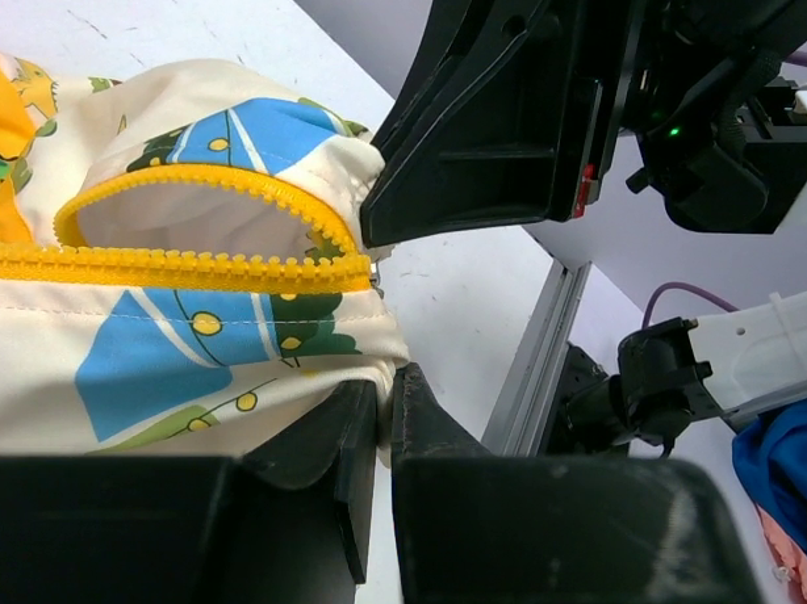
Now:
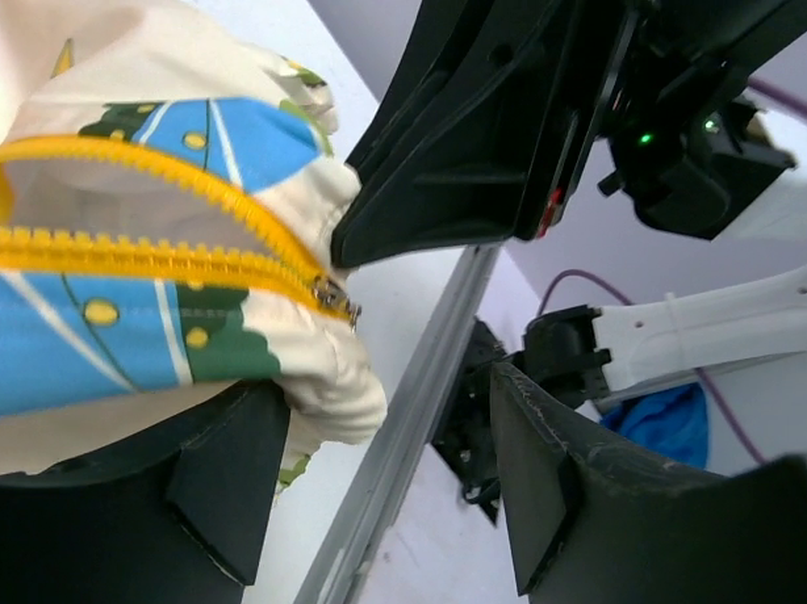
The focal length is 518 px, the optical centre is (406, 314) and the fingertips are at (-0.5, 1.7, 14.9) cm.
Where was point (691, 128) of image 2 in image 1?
[722, 116]
